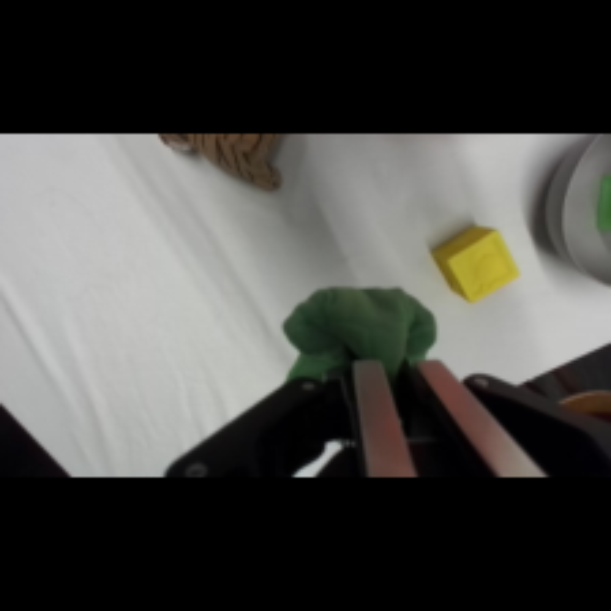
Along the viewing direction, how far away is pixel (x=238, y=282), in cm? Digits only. 39.6
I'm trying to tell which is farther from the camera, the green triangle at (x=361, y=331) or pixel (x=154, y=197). pixel (x=154, y=197)
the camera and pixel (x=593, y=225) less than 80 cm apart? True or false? true
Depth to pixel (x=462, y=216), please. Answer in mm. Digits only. 370
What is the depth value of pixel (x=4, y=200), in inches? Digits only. 14.6
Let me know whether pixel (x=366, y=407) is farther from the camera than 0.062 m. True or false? true
